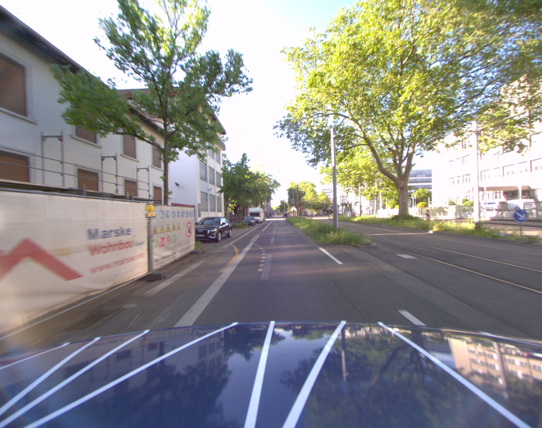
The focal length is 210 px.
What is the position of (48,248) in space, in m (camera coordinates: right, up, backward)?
(-3.21, -0.50, -3.05)

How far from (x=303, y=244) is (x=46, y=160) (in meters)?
11.4

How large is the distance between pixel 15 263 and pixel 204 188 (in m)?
23.6

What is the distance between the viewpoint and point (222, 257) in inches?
336

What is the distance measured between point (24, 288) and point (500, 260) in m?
11.1

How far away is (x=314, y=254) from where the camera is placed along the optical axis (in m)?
8.29

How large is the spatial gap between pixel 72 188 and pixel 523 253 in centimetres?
1803

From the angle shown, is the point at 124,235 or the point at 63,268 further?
the point at 124,235

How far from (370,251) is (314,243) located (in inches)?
113

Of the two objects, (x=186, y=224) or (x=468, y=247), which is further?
(x=468, y=247)

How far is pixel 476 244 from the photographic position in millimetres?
9731

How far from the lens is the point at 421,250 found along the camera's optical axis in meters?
8.44

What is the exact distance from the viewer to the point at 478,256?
7123 mm

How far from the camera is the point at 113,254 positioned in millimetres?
4192

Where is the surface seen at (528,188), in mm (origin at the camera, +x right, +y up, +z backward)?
(47715, 4622, -38274)

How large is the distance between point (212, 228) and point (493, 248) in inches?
520

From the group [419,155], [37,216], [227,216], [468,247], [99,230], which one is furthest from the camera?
[227,216]

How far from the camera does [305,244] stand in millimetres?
10989

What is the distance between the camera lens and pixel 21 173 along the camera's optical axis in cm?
749

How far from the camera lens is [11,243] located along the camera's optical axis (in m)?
2.66

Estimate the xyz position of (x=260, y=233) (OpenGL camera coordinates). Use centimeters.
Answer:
(-96, -171, -1862)

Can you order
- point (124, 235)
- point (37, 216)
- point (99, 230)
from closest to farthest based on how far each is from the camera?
point (37, 216)
point (99, 230)
point (124, 235)

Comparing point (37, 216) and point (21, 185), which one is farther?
point (21, 185)
